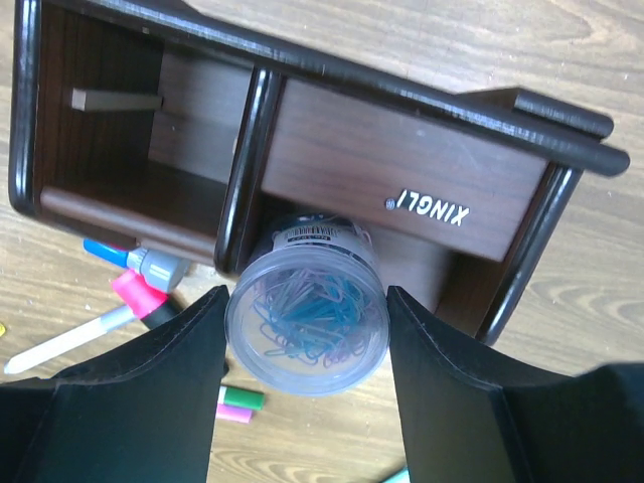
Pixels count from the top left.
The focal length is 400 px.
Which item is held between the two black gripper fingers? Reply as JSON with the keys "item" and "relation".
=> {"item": "round clear container", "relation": "between the gripper fingers"}
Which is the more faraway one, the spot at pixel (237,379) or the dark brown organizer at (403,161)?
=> the spot at pixel (237,379)
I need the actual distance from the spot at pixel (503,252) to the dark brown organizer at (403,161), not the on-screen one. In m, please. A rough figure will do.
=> about 0.05 m
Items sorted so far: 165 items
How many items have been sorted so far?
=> So far, 165 items have been sorted.
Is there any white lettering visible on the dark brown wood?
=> Yes, there is.
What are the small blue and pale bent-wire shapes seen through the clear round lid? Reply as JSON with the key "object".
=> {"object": "paper clips"}
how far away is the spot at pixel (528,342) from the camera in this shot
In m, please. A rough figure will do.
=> about 0.29 m
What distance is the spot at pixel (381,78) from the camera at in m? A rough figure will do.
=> about 0.12 m
